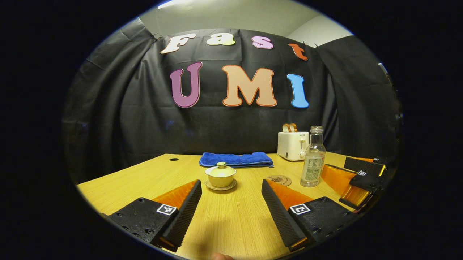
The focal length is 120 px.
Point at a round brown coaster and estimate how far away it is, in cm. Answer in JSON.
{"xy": [280, 179], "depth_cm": 31.0}
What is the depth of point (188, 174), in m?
0.375
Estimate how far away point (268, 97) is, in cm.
65.0
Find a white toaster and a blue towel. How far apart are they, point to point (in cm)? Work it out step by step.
White toaster: pixel (293, 140), depth ~ 47.4 cm
Blue towel: pixel (258, 159), depth ~ 46.7 cm
Offset in the image plane ~ 19.3 cm
Depth offset = 47.4 - 46.7 = 0.7 cm
Straight-line distance = sqrt(offset in the image plane**2 + depth offset**2) = sqrt(19.3**2 + 0.7**2) = 19.3 cm
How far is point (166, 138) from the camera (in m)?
0.664
